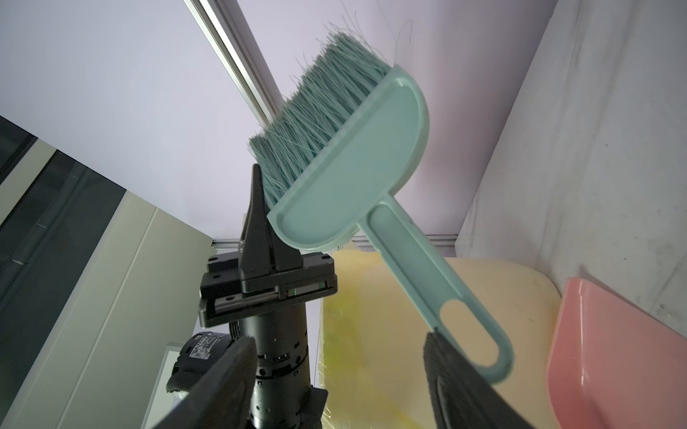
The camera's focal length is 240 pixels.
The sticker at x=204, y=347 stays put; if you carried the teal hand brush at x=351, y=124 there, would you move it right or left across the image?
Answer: left
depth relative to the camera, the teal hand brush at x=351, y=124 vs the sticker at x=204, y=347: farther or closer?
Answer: closer
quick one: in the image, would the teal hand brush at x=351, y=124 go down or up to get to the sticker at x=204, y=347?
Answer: down
